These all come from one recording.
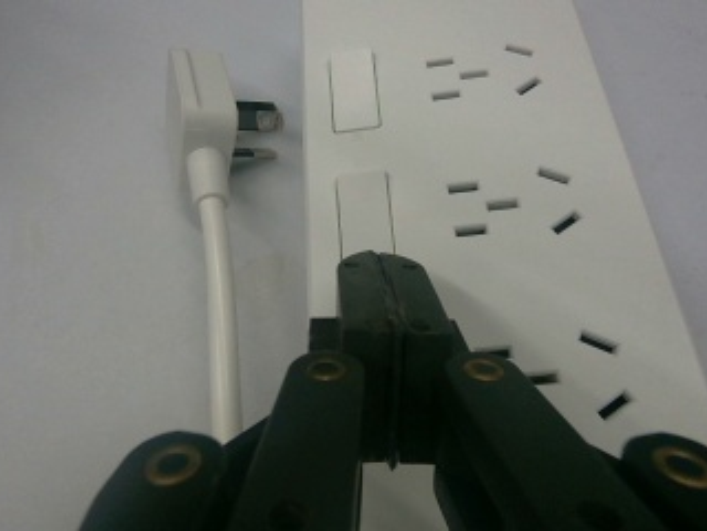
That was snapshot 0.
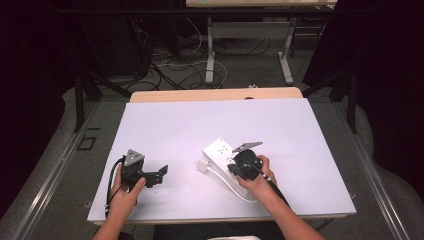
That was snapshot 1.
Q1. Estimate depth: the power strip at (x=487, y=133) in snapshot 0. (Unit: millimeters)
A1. Around 133 mm

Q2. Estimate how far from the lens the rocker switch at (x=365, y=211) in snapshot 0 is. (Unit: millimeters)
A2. Around 127 mm

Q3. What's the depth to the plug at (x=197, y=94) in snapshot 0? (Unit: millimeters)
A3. Around 136 mm

